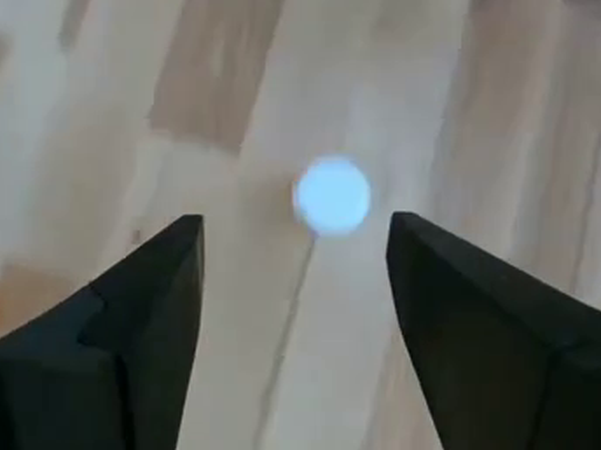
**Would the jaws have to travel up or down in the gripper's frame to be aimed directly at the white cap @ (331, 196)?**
down

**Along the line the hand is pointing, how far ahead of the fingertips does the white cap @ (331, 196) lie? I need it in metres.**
0.086m

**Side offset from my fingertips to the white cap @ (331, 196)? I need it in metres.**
0.020m to the right

